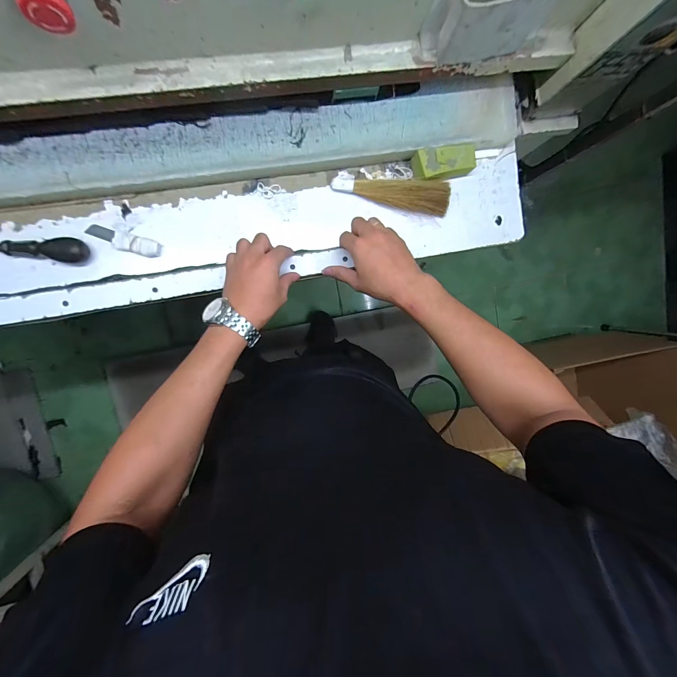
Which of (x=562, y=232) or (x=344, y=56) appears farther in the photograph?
(x=562, y=232)

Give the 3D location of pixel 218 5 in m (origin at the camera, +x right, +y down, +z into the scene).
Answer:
(-0.123, -0.344, 0.313)

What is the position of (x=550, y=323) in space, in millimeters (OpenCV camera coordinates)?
(1199, -85, 1716)

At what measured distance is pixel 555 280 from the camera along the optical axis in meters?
1.613

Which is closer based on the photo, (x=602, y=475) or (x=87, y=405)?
(x=602, y=475)

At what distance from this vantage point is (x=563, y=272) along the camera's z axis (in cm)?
160.5

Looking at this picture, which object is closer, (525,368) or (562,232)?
(525,368)

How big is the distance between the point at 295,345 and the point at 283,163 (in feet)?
3.282

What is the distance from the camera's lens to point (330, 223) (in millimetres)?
505

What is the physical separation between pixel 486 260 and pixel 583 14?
4.169 feet

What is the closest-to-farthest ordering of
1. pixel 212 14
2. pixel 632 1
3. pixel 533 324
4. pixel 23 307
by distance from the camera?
1. pixel 212 14
2. pixel 632 1
3. pixel 23 307
4. pixel 533 324

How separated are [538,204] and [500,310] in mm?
549

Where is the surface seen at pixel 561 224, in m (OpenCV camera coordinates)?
(1.101, -0.562, 1.494)

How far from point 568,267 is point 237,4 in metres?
1.834

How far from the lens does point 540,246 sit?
155.7 cm

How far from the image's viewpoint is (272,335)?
1.360m

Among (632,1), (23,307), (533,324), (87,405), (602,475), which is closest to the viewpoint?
(602,475)

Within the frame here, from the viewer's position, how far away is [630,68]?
43.8 cm

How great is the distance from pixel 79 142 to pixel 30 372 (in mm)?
1586

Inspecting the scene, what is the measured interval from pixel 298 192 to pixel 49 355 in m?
1.662

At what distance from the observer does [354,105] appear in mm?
457

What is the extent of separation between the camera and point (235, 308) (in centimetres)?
37.8

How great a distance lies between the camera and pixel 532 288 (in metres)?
1.619
